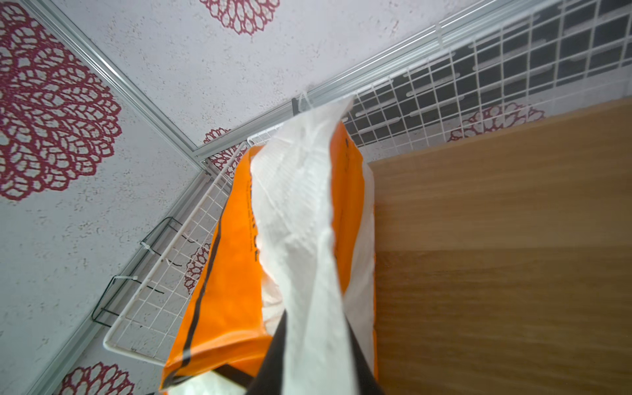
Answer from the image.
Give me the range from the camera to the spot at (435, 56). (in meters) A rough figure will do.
The depth is 0.34 meters.
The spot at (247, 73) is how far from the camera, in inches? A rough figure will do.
I'd say 19 inches.
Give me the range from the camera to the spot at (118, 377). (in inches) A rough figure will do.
It's roughly 19 inches from the lens.
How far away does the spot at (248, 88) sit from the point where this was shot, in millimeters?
About 498 millimeters.
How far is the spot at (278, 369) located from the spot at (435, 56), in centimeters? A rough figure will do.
Somewhere around 42 centimeters.
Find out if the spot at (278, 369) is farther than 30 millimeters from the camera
yes
